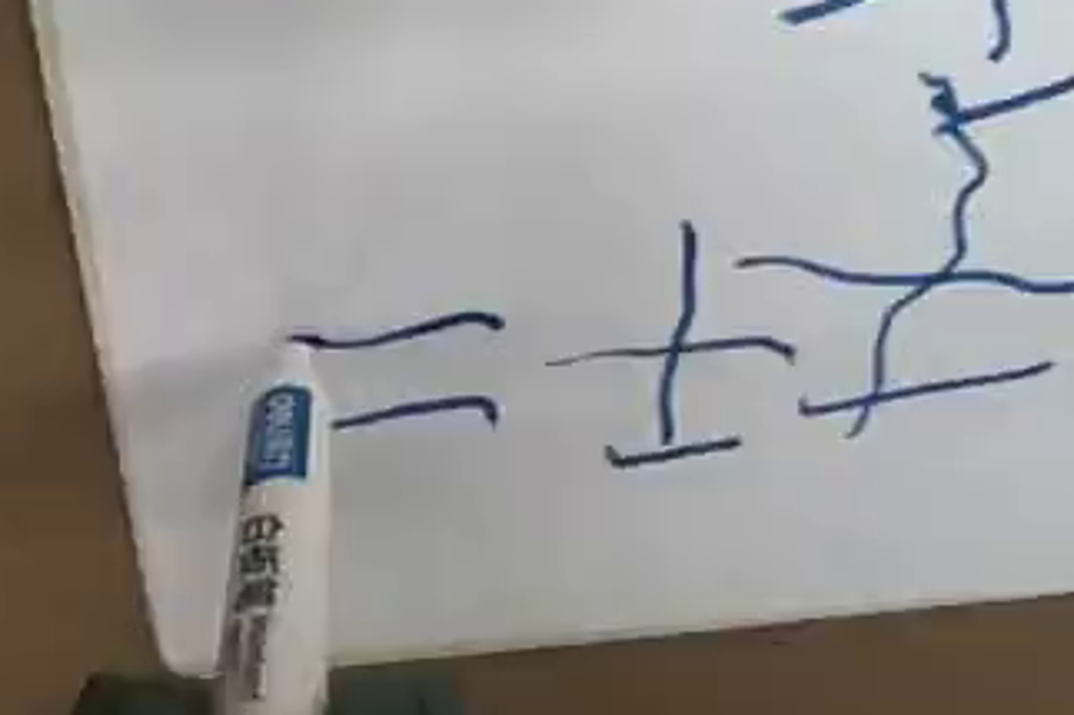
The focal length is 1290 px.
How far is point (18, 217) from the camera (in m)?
0.245
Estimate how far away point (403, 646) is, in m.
0.287
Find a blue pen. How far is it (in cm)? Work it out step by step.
Pixel: (274, 626)
Edge pixels: (219, 672), (325, 679)
Span in the image = sqrt((325 - 219)^2 + (679 - 672)^2) = 106 px
True span: about 1.2 cm
Depth = focal length * true span / span in the image = 1290 * 1.2 / 106 = 14.6 cm
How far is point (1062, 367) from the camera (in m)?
0.262
